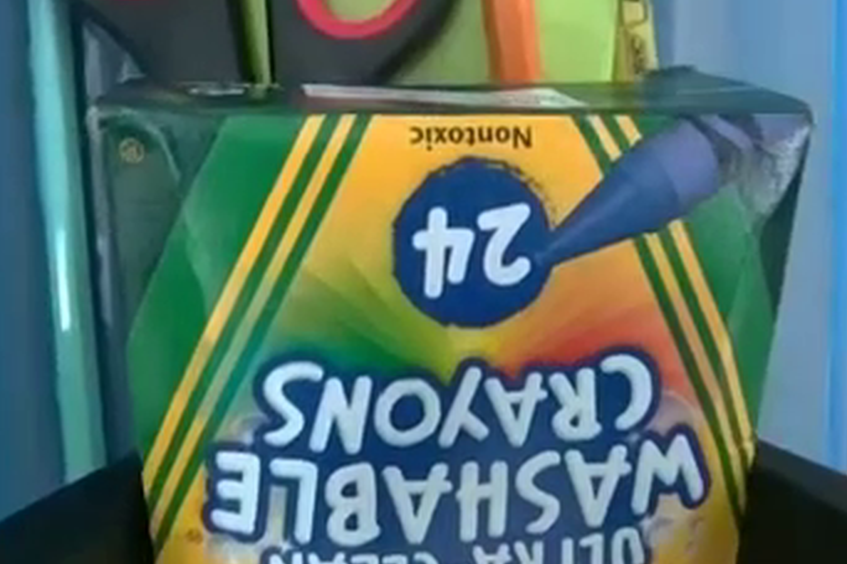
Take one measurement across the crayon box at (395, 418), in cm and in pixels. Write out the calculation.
True size: about 6.7 cm
Endpoints: (130, 418), (756, 418)
Size in the image = 756 - 130 = 626 px
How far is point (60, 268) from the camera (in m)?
0.139
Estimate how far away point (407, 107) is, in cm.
8.0
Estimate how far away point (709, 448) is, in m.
0.087
